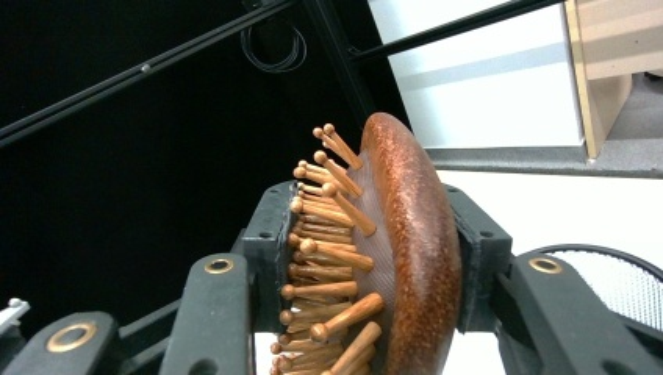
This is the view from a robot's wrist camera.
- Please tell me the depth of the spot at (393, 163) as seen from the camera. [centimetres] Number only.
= 8.3
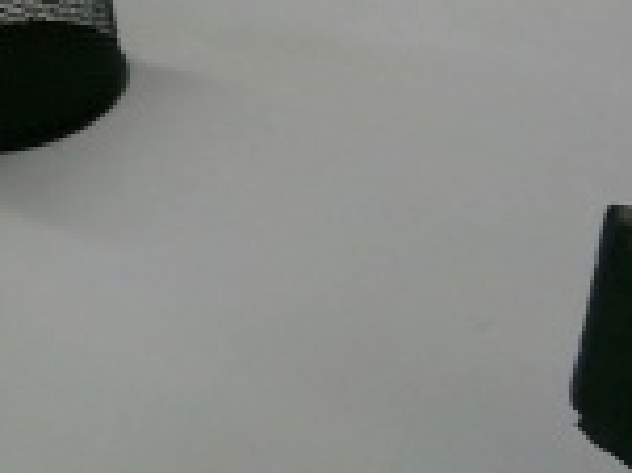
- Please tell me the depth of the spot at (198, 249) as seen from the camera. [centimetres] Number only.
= 25.2
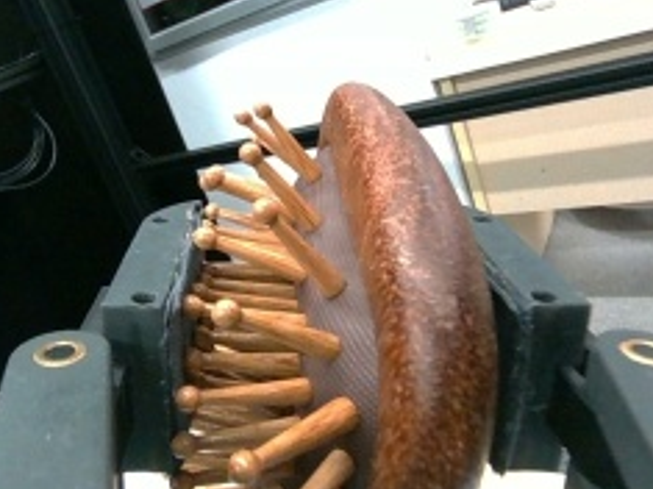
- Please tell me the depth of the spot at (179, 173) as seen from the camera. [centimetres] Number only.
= 137.6
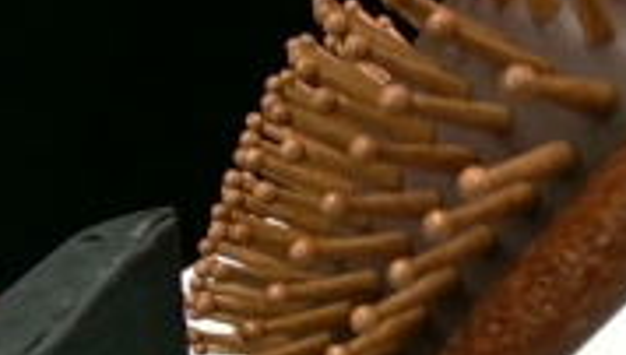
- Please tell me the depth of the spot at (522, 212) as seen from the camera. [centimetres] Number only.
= 8.4
